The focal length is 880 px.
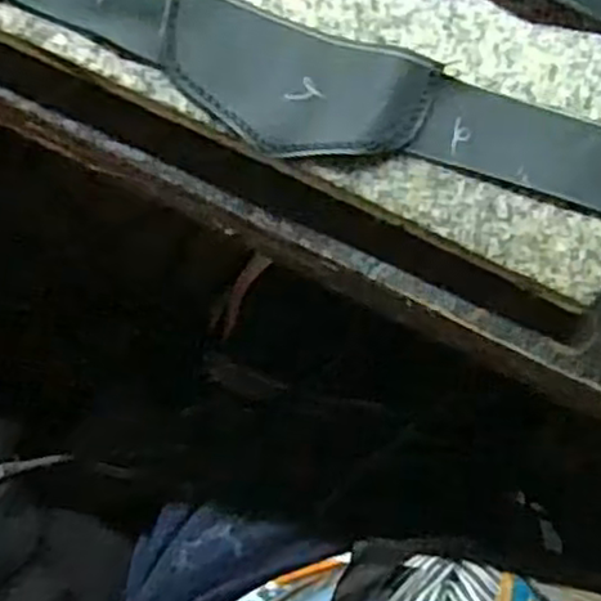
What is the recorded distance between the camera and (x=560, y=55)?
292 mm

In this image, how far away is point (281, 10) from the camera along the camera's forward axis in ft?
0.976

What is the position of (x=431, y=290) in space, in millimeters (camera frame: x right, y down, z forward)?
(46, -4, 304)

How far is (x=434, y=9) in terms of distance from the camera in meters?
0.295

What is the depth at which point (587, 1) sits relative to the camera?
0.288 metres

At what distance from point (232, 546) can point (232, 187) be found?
0.688 ft

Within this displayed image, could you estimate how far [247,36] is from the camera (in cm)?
29.2

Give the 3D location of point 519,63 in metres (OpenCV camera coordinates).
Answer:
(0.075, -0.081, 0.292)

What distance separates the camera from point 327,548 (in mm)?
442

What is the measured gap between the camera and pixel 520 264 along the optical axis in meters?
0.283

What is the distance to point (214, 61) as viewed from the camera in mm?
293

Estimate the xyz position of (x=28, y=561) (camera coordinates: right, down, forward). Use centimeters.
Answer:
(-13.0, 12.8, 45.0)

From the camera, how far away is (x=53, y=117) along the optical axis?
1.041 ft

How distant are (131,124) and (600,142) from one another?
0.161 m
